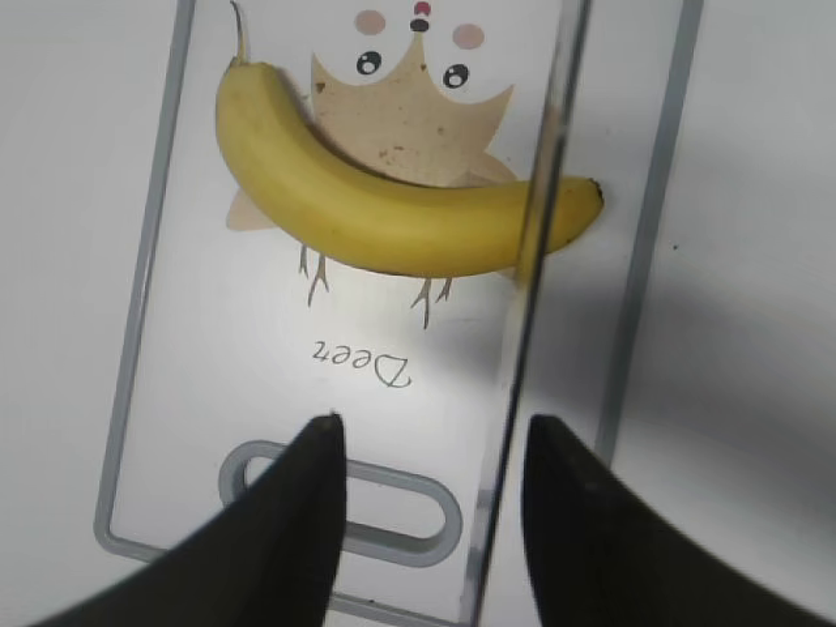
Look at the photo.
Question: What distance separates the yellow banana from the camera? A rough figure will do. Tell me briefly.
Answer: It's about 254 mm away.

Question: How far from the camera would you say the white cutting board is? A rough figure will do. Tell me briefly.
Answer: It's 293 mm away.

